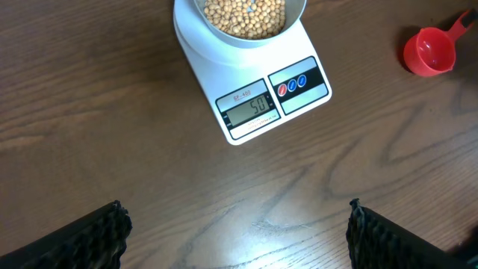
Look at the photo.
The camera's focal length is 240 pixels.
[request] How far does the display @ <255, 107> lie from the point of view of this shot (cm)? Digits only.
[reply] 30
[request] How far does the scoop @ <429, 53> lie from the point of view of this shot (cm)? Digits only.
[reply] 34
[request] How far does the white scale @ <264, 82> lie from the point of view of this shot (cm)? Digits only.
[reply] 30
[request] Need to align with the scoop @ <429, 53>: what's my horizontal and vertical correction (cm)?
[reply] right by 27 / up by 3
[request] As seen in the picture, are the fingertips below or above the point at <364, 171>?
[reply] below
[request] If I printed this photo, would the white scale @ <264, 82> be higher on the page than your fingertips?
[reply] yes
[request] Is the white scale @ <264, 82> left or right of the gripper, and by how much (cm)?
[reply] right by 3
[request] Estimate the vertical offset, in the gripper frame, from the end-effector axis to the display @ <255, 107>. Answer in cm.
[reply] down by 3
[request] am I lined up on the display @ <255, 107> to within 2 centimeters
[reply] no
